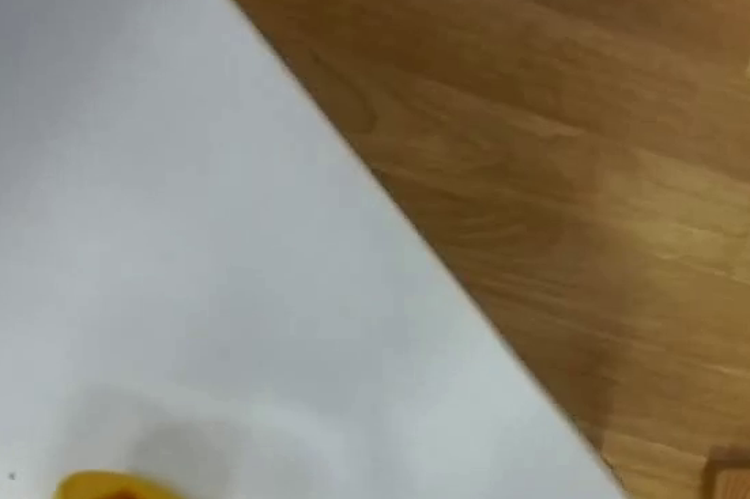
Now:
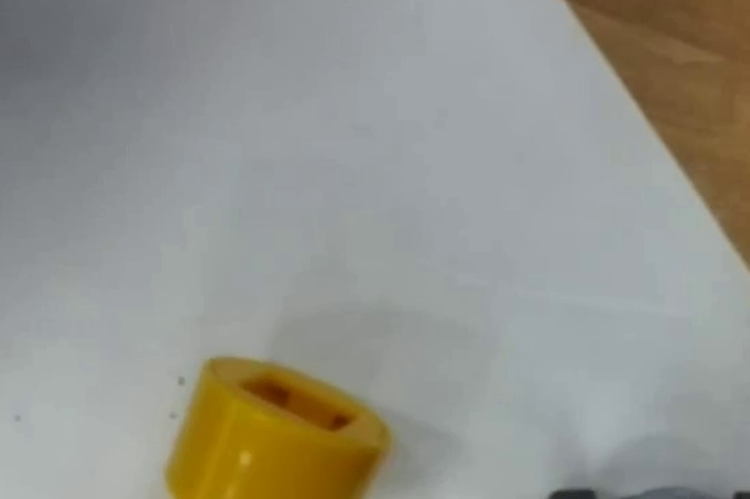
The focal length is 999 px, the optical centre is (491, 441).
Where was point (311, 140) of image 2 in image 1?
[117, 268]
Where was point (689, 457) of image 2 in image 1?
out of view
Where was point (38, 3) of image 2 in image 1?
out of view
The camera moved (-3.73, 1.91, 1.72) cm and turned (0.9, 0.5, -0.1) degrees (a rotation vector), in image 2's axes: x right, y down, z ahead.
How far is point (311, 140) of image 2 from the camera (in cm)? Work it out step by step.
Match in image 1: (117, 268)
Lens distortion: small
Without the rotation = (117, 268) rotated by (-0.9, -0.5, 0.1) degrees = (108, 283)
Parallax in x = 108 - 311 = -203 px
Pixels from centre = 108 - 491 = -383 px
Depth = (focal length × move right - pixels from centre × move ahead) / parallax = (999 × (-3.73) - (-383) × 1.72) / (-203) = (-3726.27 - (-658.76)) / (-203) = -3067.51 / (-203) = 15.1 cm
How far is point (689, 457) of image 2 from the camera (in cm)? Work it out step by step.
Match in image 1: out of view, so can't triangulate
Depth by eye ≈ 17.2 cm
